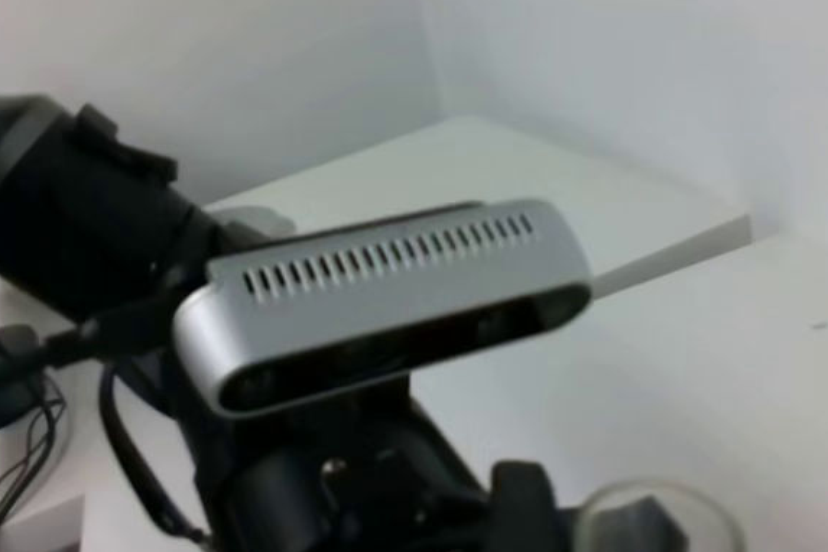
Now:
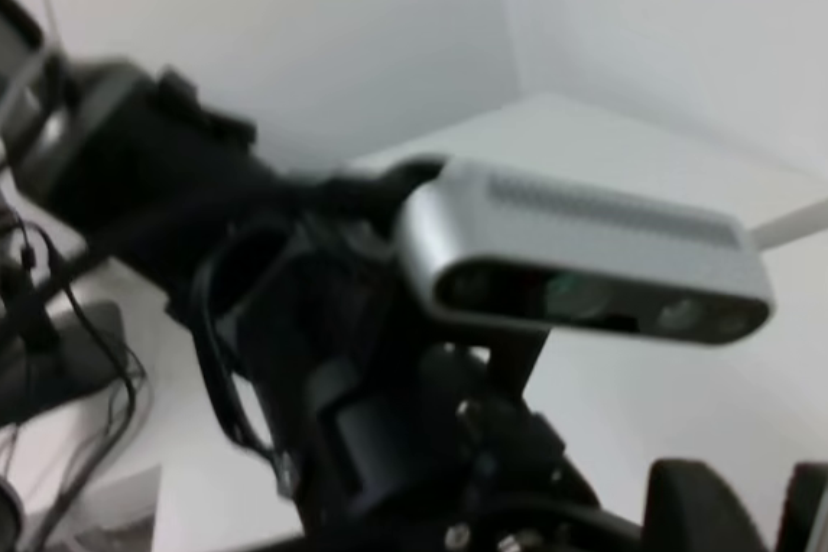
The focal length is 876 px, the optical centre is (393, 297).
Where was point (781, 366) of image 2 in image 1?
[690, 382]
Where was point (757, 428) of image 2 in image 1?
[670, 443]
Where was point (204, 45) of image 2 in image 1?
[123, 65]
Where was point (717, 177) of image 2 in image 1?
[628, 199]
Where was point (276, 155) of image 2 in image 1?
[198, 175]
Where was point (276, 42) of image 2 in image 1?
[197, 63]
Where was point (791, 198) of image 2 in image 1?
[697, 221]
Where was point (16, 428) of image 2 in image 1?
out of view
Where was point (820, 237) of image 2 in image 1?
[724, 258]
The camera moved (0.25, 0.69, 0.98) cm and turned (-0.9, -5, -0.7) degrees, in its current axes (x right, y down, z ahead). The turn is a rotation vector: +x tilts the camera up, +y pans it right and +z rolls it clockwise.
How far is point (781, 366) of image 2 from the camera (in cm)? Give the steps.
Same point in image 1: (690, 382)
Lens distortion: small
With the camera's turn undone = (690, 382) rotated by (0.9, 5, 0.7) degrees = (777, 375)
Disparity in y = 375 - 366 = 9 px, too small to triangulate
Estimated depth ≈ 56.8 cm
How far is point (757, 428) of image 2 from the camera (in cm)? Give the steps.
Same point in image 1: (670, 443)
Lens distortion: small
With the camera's turn undone = (670, 443) rotated by (0.9, 5, 0.7) degrees = (754, 437)
Disparity in y = 437 - 428 = 9 px, too small to triangulate
Estimated depth ≈ 52.3 cm
